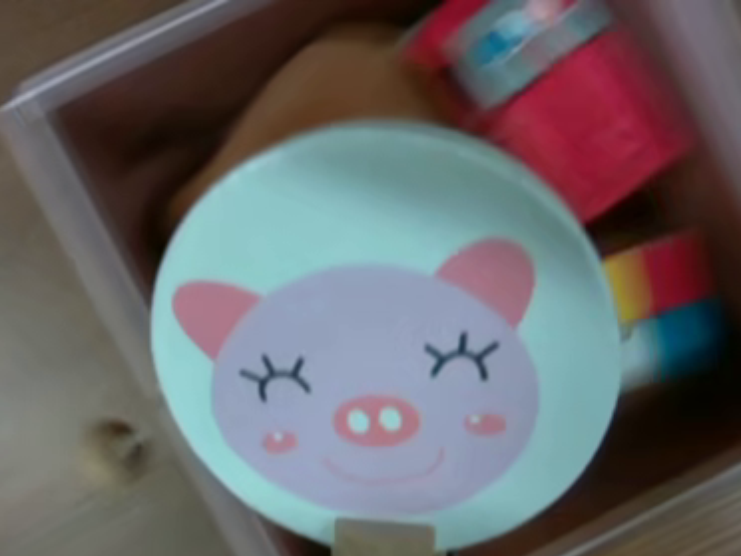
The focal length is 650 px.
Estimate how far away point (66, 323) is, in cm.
26.7
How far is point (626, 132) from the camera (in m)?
0.203
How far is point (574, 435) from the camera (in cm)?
7.1
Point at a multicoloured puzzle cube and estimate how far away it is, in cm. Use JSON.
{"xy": [658, 272], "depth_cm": 23.2}
